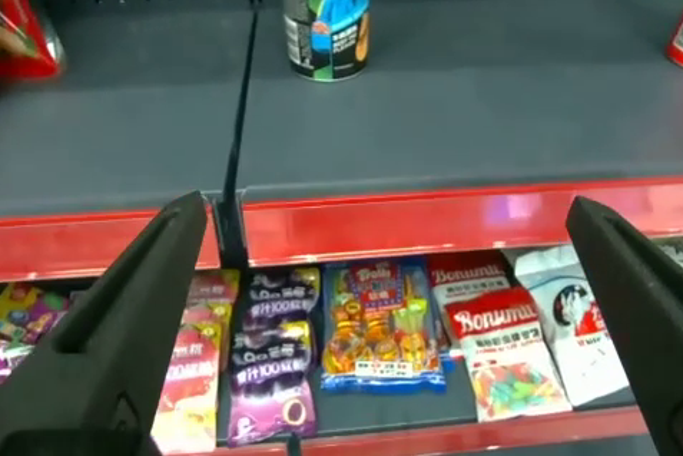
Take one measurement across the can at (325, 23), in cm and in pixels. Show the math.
Physical size ≈ 6.4 cm
Endpoints: (285, 23), (368, 23)
Size in the image = 368 - 285 = 83 px
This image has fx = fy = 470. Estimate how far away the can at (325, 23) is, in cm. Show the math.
Distance from the camera = focal length · physical size / size in the image = 470 · 6.4 / 83 = 36.2 cm
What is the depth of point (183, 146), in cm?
31.9
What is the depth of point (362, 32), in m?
0.37
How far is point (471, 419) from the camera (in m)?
0.59
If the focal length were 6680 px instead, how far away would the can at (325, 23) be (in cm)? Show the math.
Distance from the camera = focal length · physical size / size in the image = 6680 · 6.4 / 83 = 515.1 cm
